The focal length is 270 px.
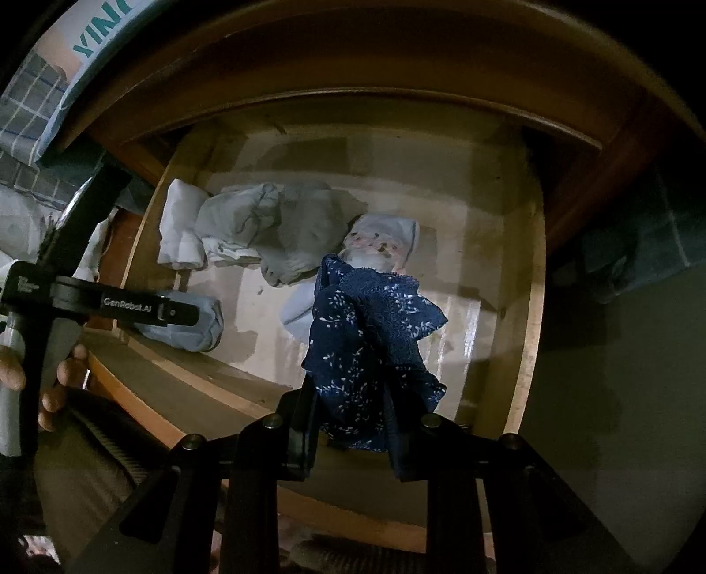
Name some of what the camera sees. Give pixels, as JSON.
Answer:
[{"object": "printed box", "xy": [92, 39]}, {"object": "checked cloth", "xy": [31, 115]}]

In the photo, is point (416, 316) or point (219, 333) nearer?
point (416, 316)

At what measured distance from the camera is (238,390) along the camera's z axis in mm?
175

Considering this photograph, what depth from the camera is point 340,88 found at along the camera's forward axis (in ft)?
0.347

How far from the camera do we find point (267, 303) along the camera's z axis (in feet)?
0.812

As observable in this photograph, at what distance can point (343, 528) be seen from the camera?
0.267 feet

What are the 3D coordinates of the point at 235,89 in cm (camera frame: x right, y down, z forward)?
(-6.7, -12.0, 11.0)

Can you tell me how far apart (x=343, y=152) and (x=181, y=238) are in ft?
0.632

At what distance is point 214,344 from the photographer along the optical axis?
0.248m

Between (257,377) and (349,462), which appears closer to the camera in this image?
(349,462)

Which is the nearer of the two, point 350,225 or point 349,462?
point 349,462

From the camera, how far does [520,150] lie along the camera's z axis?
165 mm

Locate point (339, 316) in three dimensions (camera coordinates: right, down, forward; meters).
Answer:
(-0.005, 0.007, 0.110)

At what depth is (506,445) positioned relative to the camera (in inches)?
2.60

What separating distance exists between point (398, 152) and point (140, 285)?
31.4 centimetres

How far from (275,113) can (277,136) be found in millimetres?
40

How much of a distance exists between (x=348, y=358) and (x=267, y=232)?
162mm

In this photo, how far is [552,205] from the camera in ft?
0.488
